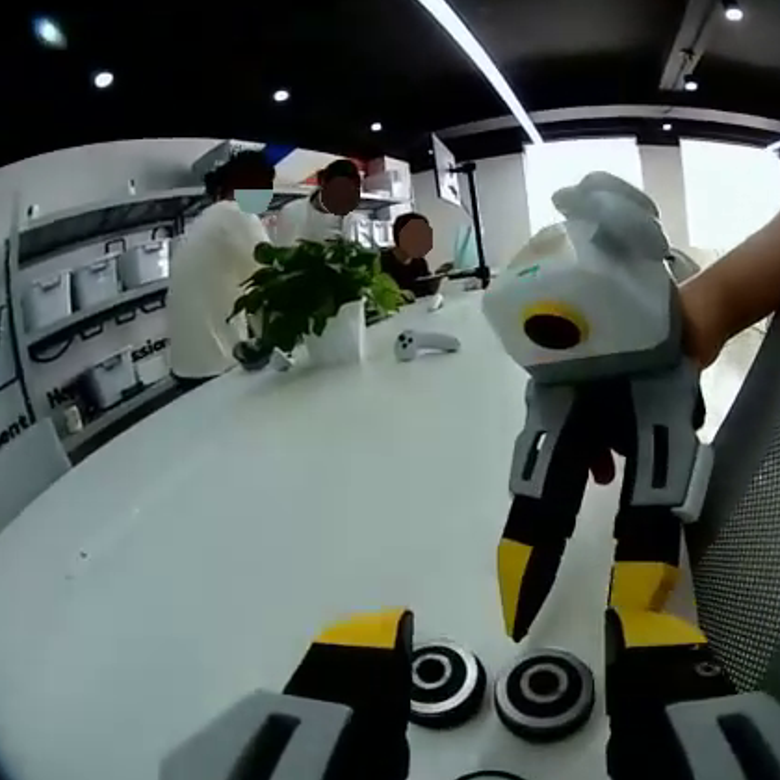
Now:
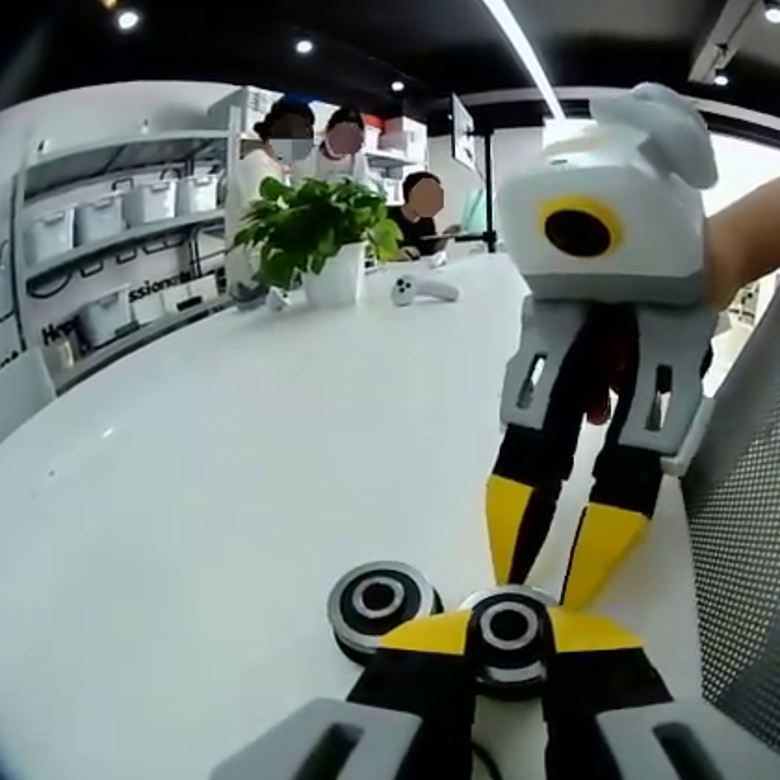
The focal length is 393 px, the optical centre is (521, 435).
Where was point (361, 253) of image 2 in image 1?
[360, 310]
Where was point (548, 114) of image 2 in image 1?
[527, 139]
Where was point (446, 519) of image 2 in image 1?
[478, 586]
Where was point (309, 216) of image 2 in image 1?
[306, 280]
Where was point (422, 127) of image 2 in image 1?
[404, 165]
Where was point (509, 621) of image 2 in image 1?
[545, 679]
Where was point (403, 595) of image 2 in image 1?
[452, 667]
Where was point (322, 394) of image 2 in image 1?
[343, 465]
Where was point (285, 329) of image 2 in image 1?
[293, 390]
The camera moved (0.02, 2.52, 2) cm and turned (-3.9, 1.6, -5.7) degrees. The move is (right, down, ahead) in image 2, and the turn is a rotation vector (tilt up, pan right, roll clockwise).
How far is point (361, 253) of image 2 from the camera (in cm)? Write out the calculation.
Match in image 1: (360, 310)
Lens distortion: too large to triangulate
Estimated depth ≈ 69.6 cm
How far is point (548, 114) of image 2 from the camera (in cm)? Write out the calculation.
Match in image 1: (527, 139)
Lens distortion: too large to triangulate
Estimated depth ≈ 405.2 cm
